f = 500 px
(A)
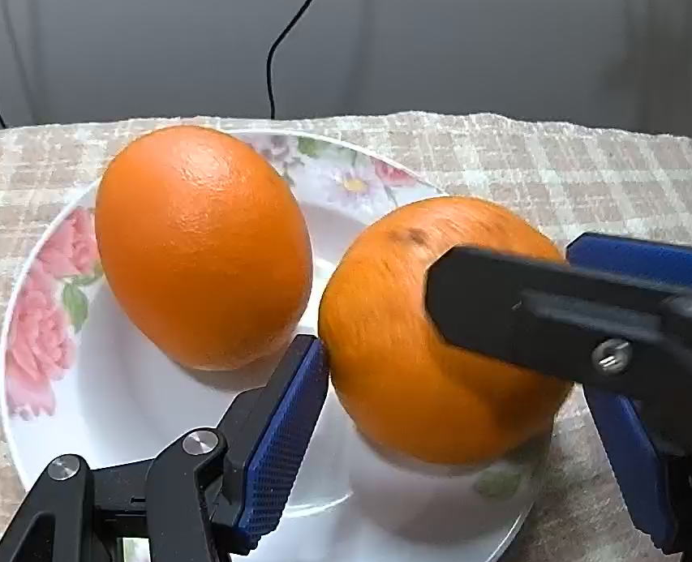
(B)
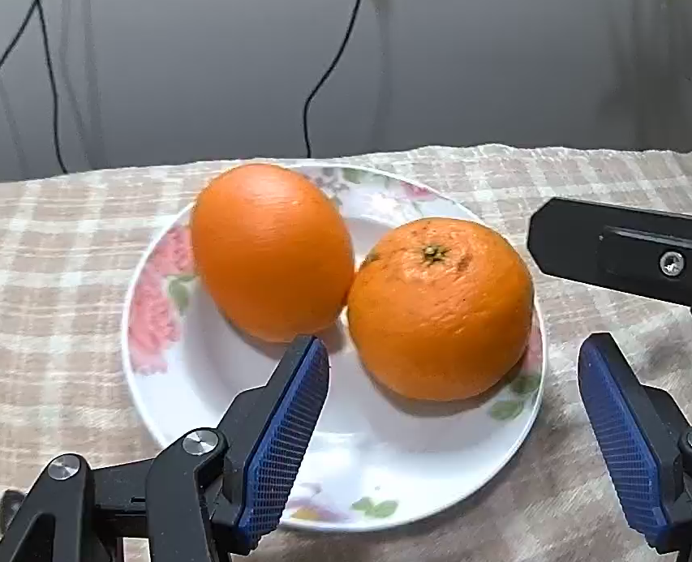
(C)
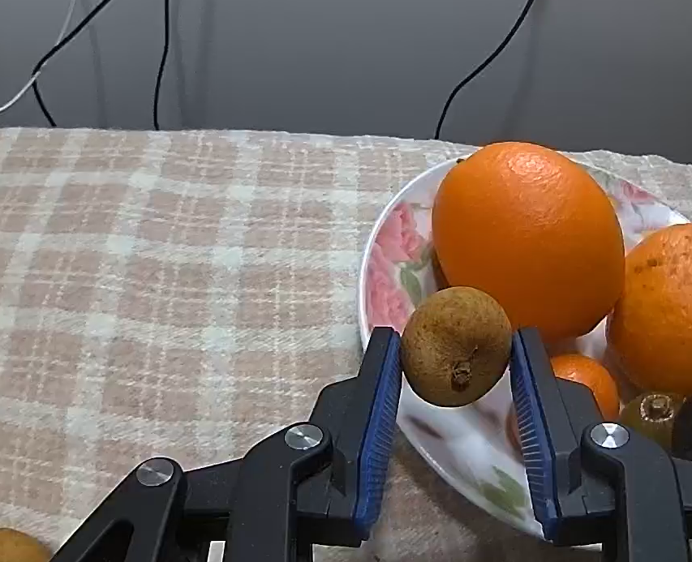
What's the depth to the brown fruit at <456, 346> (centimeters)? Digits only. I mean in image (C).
11.3
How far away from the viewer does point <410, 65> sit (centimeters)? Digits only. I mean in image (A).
40.7
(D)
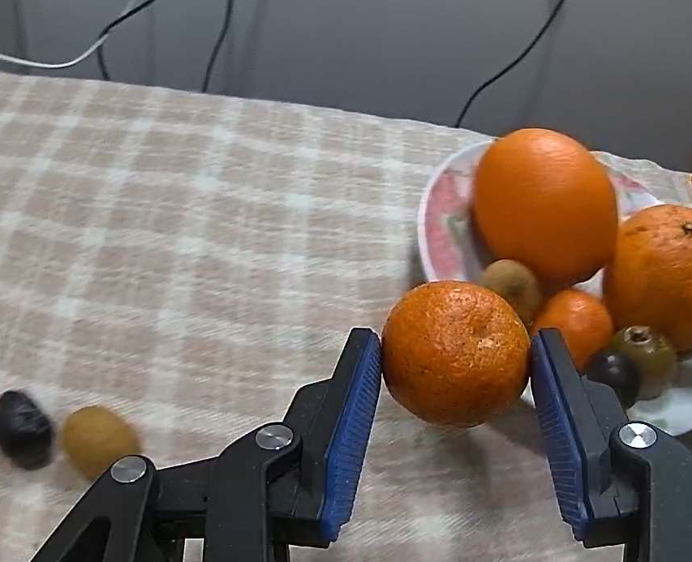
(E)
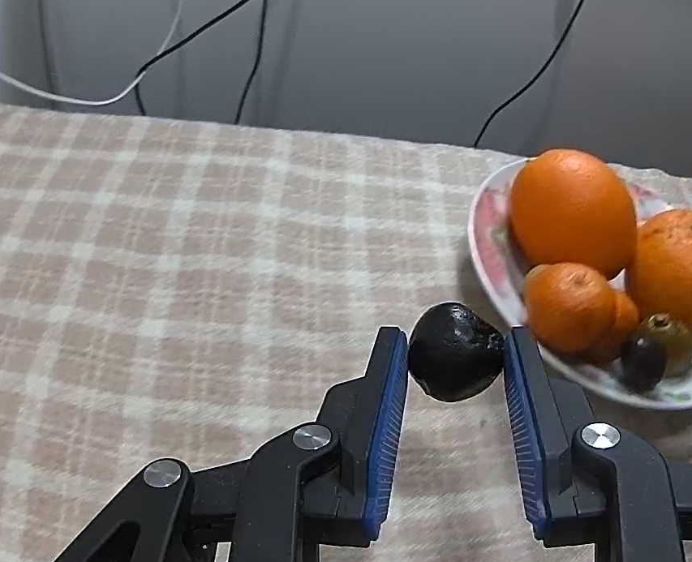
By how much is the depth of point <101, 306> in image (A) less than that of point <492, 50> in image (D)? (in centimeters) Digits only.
26.2
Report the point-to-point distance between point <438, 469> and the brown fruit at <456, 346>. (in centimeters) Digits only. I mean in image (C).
3.8
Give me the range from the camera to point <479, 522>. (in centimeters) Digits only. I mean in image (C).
14.9
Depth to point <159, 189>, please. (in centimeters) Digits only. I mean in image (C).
22.3
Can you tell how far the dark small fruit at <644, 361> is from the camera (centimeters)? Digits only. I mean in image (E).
19.0
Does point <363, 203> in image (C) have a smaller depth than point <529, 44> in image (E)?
yes
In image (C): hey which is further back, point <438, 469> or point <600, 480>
point <438, 469>
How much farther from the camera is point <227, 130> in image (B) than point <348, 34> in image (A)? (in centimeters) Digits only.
9.1
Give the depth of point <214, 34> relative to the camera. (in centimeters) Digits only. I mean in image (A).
35.5
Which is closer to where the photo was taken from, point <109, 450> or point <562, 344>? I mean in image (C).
point <109, 450>
